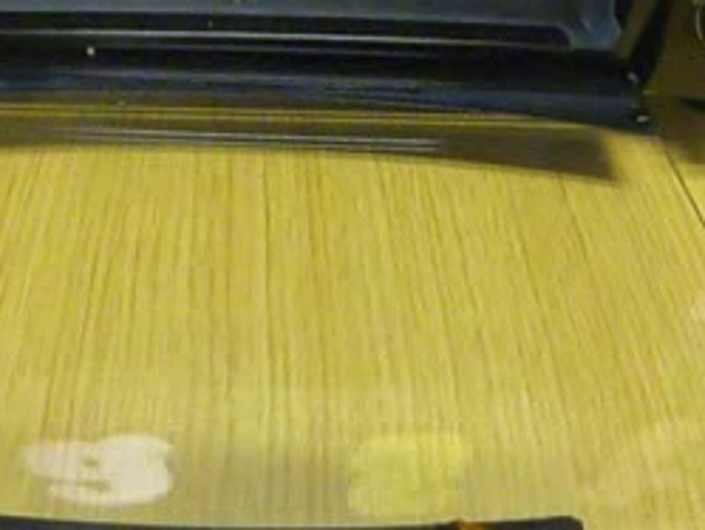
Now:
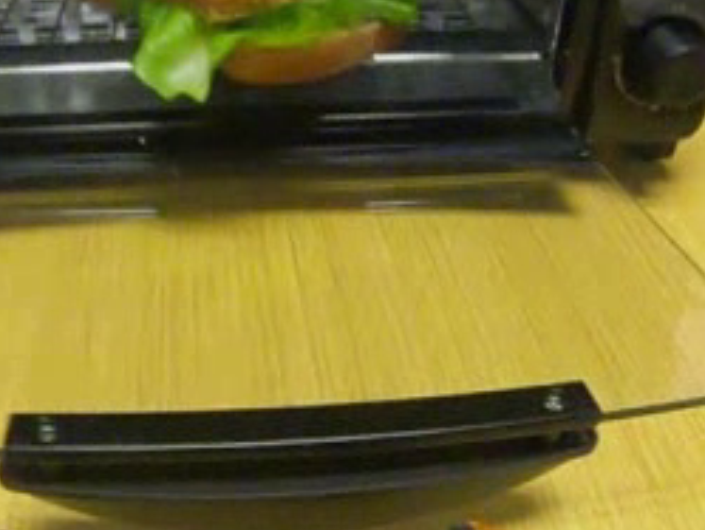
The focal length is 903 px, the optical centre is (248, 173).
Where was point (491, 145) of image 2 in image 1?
[528, 89]
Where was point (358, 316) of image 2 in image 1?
[335, 299]
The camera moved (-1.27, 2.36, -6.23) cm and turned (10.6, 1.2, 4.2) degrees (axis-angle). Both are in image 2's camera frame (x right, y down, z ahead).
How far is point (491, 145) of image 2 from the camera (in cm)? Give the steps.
Same point in image 1: (528, 89)
Lens distortion: too large to triangulate
Estimated depth ≈ 31.0 cm
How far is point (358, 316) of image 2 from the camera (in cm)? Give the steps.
Same point in image 1: (335, 299)
Lens distortion: too large to triangulate
Estimated depth ≈ 27.1 cm
